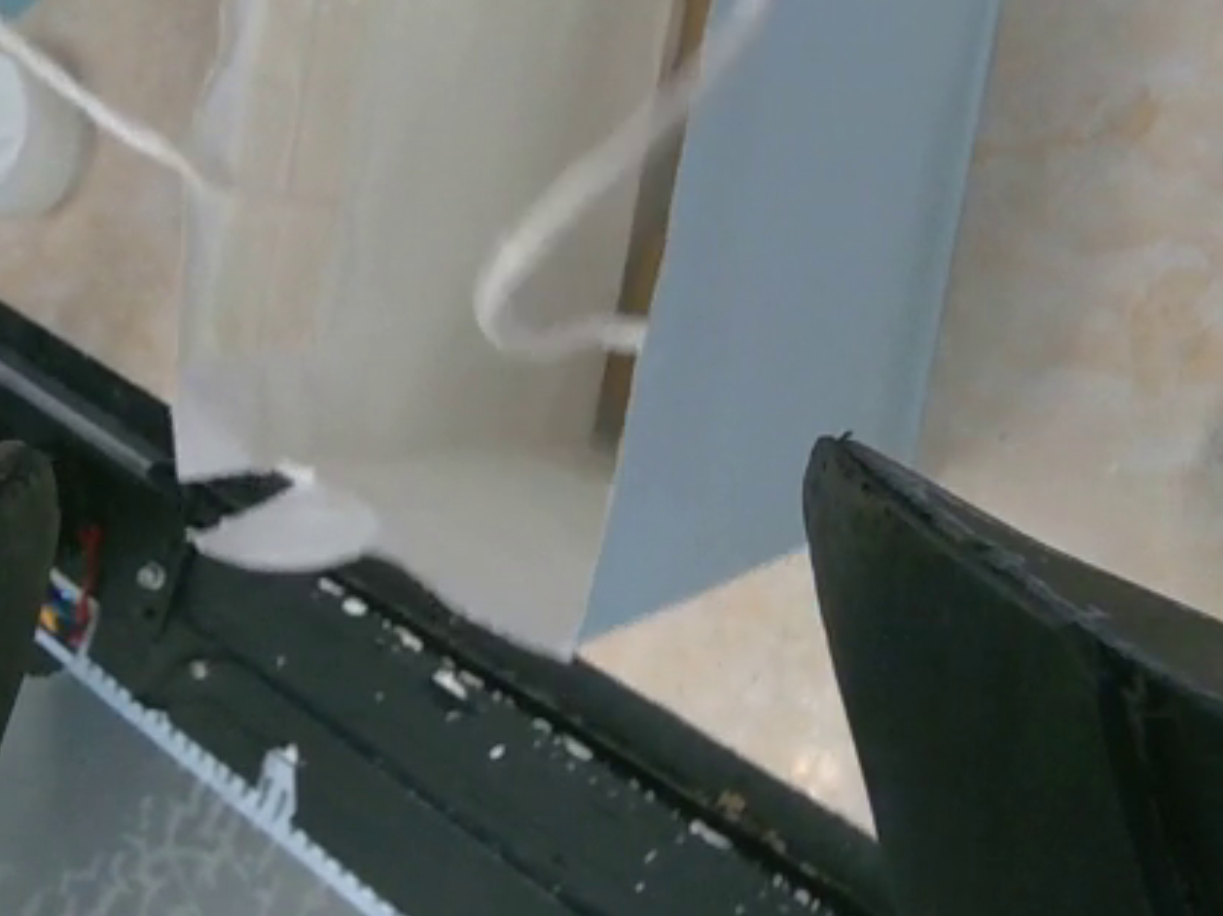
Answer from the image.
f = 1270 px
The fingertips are 36.2 cm off the tabletop.
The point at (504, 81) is 14.1 cm above the tabletop.
